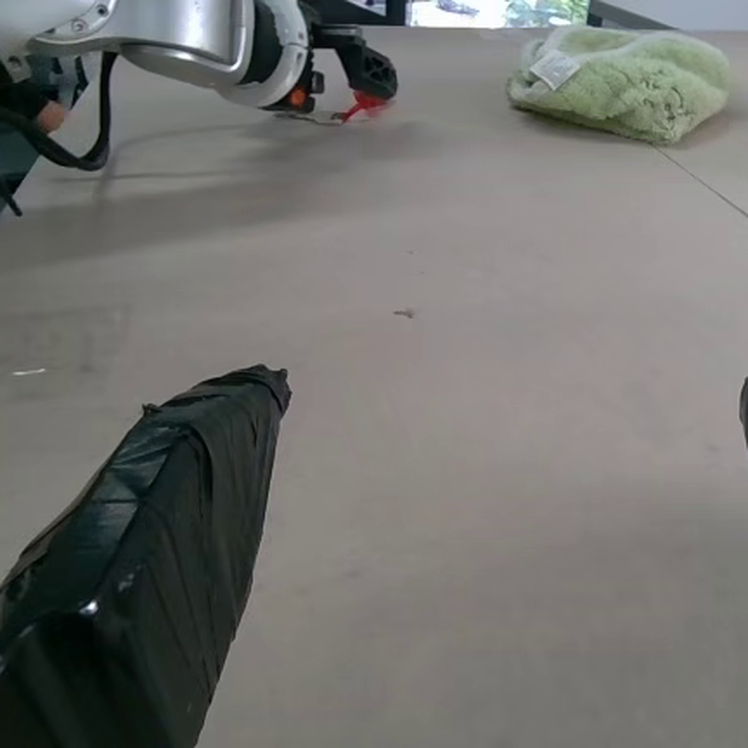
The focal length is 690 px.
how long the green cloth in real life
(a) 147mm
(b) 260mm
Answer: (a)
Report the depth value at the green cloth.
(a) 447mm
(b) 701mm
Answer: (a)
